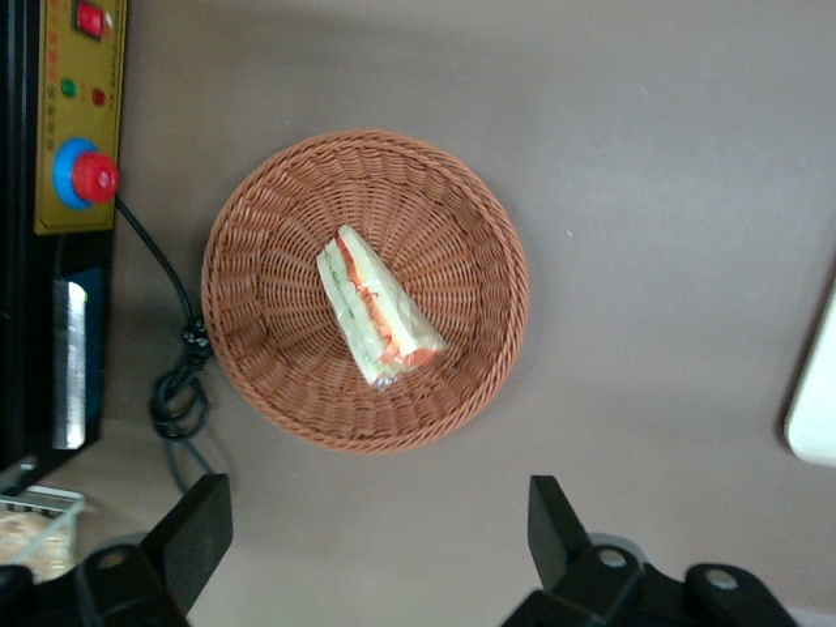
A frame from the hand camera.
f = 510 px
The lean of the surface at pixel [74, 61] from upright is 1 degree.
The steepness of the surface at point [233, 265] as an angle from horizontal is 60 degrees.
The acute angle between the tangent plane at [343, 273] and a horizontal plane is 47 degrees.
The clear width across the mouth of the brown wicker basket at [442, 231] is 272 millimetres.
